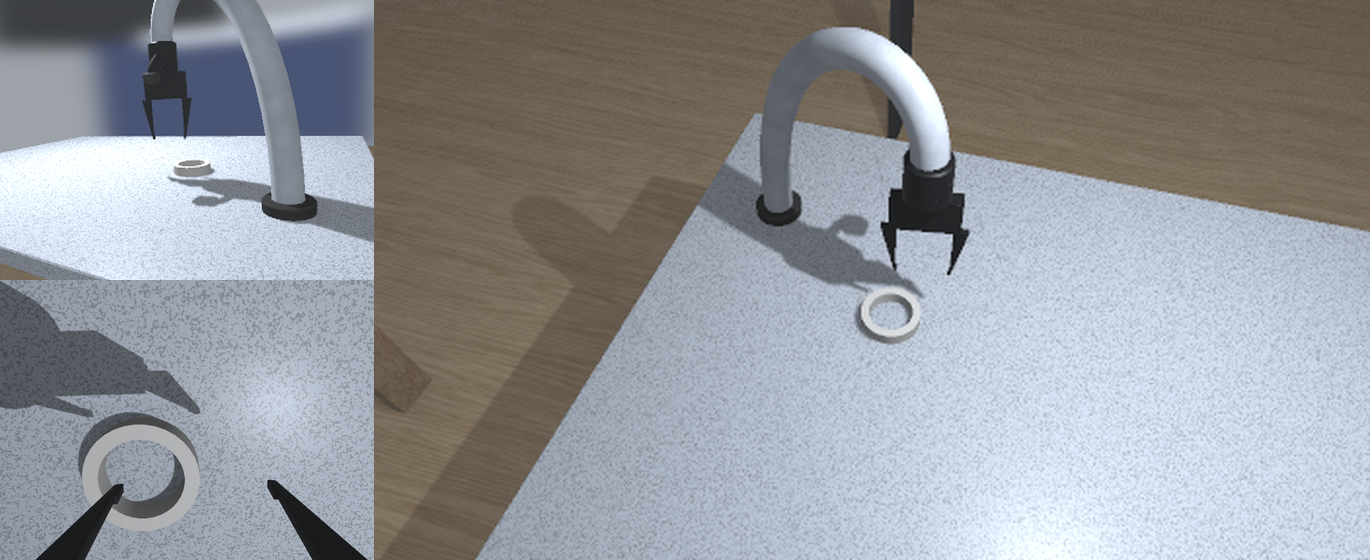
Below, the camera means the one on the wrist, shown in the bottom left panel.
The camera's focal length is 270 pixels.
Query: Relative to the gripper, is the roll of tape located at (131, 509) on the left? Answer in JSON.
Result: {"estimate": true}
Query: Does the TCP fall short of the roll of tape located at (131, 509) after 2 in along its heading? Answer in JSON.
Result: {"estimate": true}
